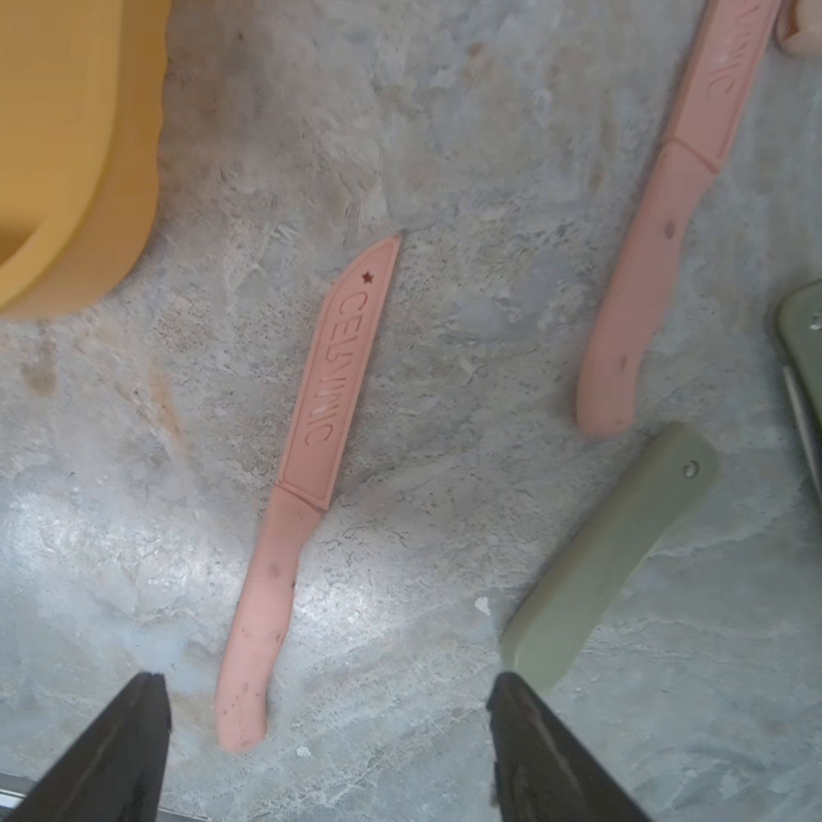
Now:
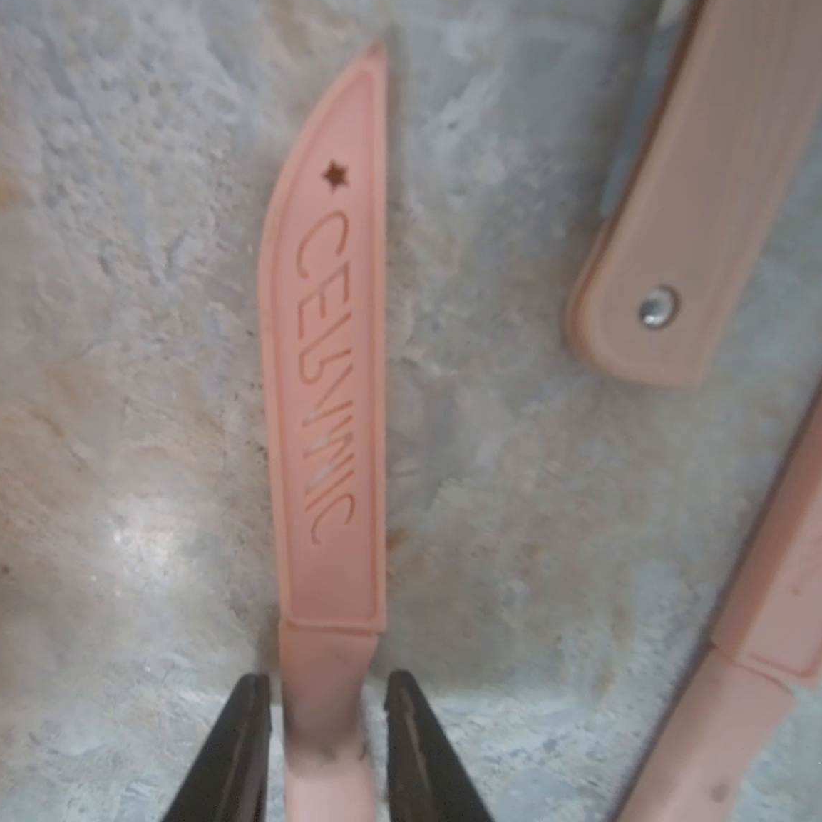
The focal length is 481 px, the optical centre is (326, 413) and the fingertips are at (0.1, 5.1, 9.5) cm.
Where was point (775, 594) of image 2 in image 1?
[691, 97]
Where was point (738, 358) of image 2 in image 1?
out of view
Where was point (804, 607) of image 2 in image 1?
[709, 112]
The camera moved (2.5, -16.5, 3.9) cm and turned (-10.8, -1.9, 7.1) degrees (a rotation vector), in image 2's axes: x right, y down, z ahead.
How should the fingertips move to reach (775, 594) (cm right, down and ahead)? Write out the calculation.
Match in image 1: (691, 97)
Lens distortion: small
Corrected for the turn = (691, 97) rotated by (10.8, 1.9, -7.1) degrees = (728, -122)
Parallax in y = -122 - 594 = -716 px
Pixels from centre = -122 - 413 = -535 px
Depth = (focal length * move down - pixels from centre * move ahead) / parallax = (481 * (-16.5) - (-535) * 3.9) / (-716) = (-7936.5 - (-2086.5)) / (-716) = -5850 / (-716) = 8.2 cm
Right of the camera ~ 7.7 cm
Down from the camera ~ 2.9 cm
Offset = (right, down, depth) - fingertips = (7.7, 2.9, 8.2) - (0.1, 5.1, 9.5) = (7.6, -2.2, -1.3) cm
Is that point where the fingertips would close? no
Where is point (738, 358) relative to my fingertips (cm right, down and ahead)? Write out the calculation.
Match in image 1: out of view, so can't triangulate
Depth ~ 8.2 cm
Right of the camera = (x - centre x) * depth / focal length = (738 - 326) * 8.2 / 481 = 7.0 cm
Down from the camera = (y - centre y) * depth / focal length = (358 - 413) * 8.2 / 481 = -0.9 cm
Offset = (right, down, depth) - fingertips = (7.0, -0.9, 8.2) - (0.1, 5.1, 9.5) = (6.9, -6.0, -1.3) cm
Is that point where the fingertips would close? no
